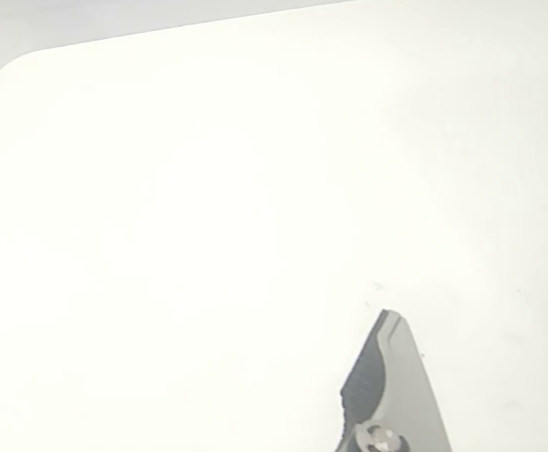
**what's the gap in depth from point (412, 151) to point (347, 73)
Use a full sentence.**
Along the optical axis, point (347, 73) is offset behind point (412, 151) by 0.068 m.

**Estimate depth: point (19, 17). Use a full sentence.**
Seen from the camera, point (19, 17) lies at a depth of 2.039 m.

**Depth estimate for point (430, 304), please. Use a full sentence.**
In camera coordinates, point (430, 304) has a depth of 0.324 m.

